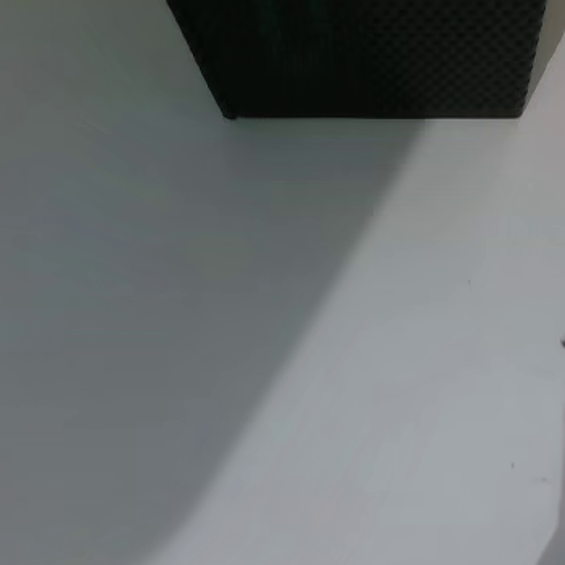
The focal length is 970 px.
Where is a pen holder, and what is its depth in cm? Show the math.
Pixel: (340, 4)
Edges: (173, 12), (543, 12)
Apparent span = 543 - 173 = 370 px
True span ≈ 7.0 cm
Depth = focal length · true span / apparent span = 970 · 7.0 / 370 = 18.4 cm
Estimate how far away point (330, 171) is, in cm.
22.8
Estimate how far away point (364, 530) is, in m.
0.206
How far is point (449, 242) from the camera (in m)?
0.222
